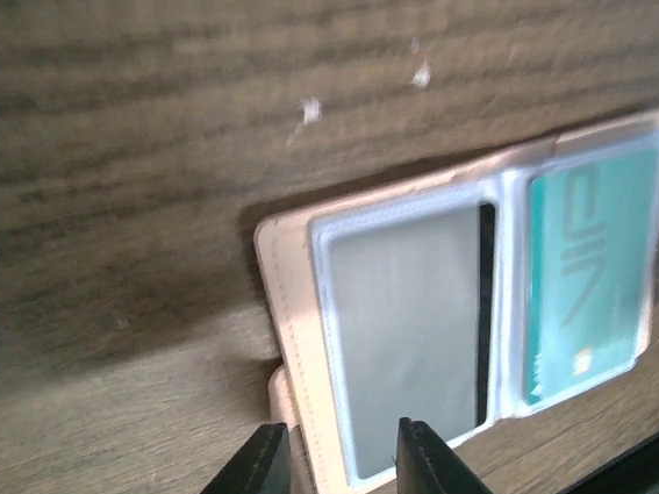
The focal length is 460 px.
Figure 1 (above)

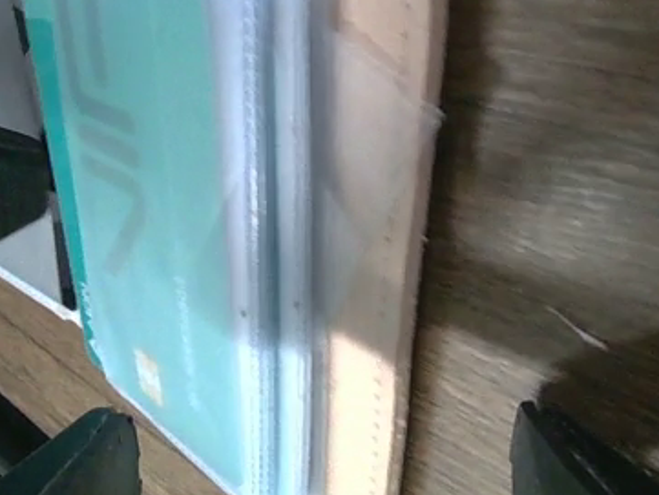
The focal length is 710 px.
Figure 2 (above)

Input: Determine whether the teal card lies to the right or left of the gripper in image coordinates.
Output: left
